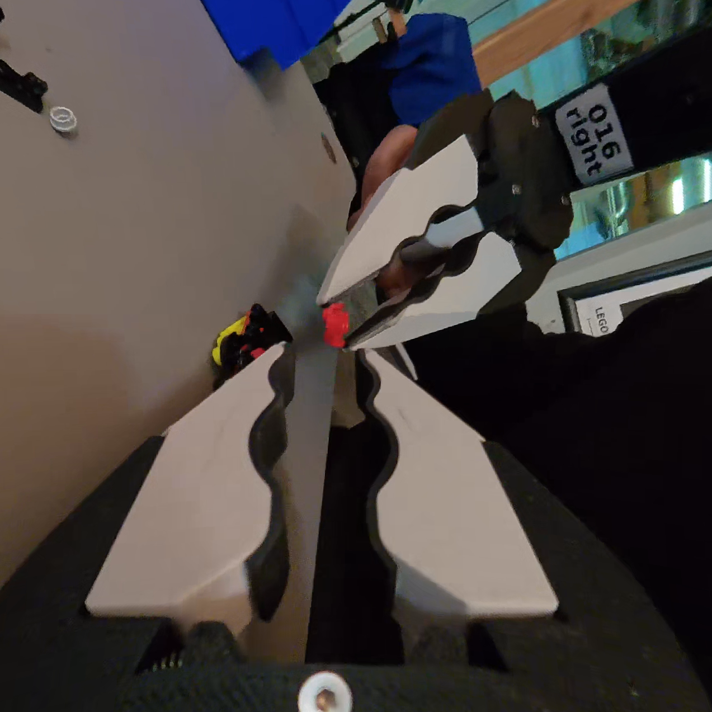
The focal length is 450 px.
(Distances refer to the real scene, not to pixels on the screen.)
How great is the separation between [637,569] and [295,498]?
15.0cm

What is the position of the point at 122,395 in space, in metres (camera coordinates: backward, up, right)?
(-0.134, -0.013, -0.071)

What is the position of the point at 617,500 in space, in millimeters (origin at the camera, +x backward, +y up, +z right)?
(-221, -72, 127)

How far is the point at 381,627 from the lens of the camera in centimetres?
17.5

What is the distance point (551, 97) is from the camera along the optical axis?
200.86 inches

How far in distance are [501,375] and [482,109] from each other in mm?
222

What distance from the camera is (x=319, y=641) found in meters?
0.175

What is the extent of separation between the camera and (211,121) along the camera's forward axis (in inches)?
10.30

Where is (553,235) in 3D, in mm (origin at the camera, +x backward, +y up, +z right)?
(-233, 58, 97)

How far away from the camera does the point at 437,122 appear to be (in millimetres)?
194

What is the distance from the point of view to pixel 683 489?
20.7cm

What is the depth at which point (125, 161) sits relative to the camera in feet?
0.580

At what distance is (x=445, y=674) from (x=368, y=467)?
198mm

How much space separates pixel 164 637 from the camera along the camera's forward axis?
57 mm

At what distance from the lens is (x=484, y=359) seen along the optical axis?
1.282 feet
